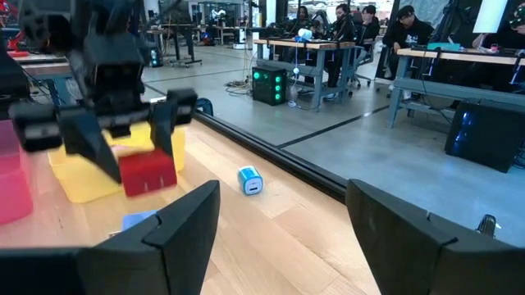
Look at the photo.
- Nudging the red block at [148, 174] sideways with fingers on its left side in the camera's view: away from the gripper or toward the gripper?
- toward the gripper
- If the robot shifts sideways to the camera's left, does it go away from or toward the red block at [148, 174]?
- toward
